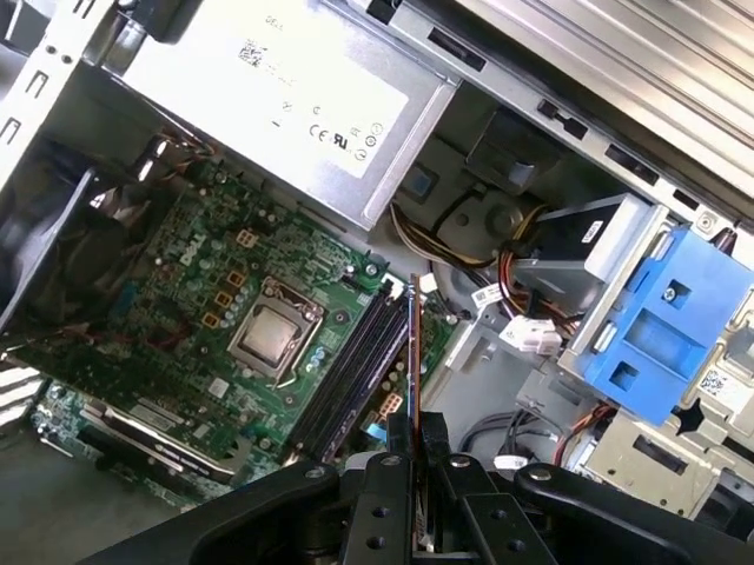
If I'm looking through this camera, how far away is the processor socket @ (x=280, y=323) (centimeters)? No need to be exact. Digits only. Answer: 35
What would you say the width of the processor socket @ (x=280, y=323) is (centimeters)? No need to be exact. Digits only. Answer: 5
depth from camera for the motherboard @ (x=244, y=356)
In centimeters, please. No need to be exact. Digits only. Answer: 35
